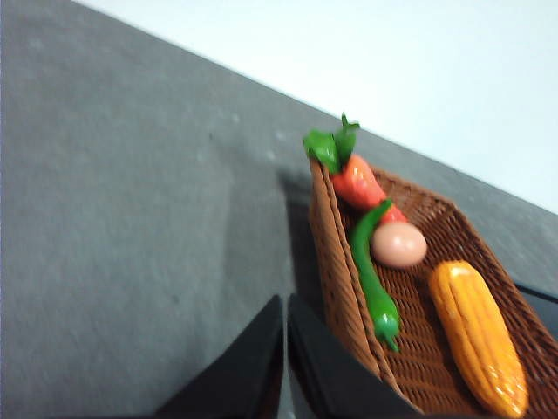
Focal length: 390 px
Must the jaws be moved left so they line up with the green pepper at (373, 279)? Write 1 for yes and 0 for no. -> 0
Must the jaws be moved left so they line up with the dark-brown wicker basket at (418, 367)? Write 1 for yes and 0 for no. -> 0
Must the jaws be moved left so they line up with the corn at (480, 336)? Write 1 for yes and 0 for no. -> 0
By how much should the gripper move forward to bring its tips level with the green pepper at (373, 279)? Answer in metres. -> 0.157 m
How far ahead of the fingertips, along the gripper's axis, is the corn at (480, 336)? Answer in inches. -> 5.5 in
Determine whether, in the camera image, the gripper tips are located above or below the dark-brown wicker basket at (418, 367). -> above
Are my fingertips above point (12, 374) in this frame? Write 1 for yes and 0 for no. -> 1
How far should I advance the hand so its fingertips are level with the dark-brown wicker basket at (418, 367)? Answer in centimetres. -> 13.3 cm
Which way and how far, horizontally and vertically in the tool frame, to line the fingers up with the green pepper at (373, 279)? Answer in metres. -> right: 0.066 m, down: 0.083 m
